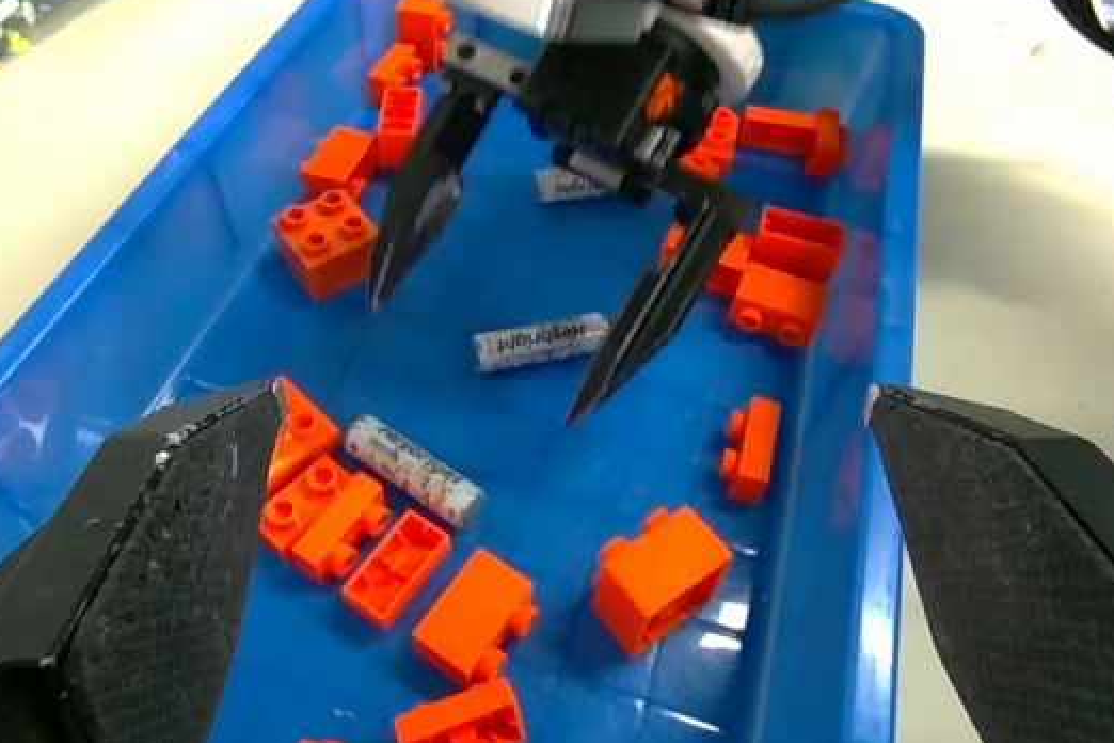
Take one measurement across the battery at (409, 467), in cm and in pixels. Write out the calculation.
Actual size ~ 4.7 cm
Opposite edges: (350, 426), (475, 513)
Size in pixels = sqrt((475 - 350)**2 + (513 - 426)**2) = 152 px
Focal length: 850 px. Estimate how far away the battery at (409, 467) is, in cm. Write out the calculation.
Distance = focal length * actual size / size in pixels = 850 * 4.7 / 152 = 26.3 cm
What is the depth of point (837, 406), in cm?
24.4
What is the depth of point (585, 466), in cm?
26.7
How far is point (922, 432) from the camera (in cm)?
9.2
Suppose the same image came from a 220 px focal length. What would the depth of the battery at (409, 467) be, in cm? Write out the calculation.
Distance = focal length * actual size / size in pixels = 220 * 4.7 / 152 = 6.8 cm
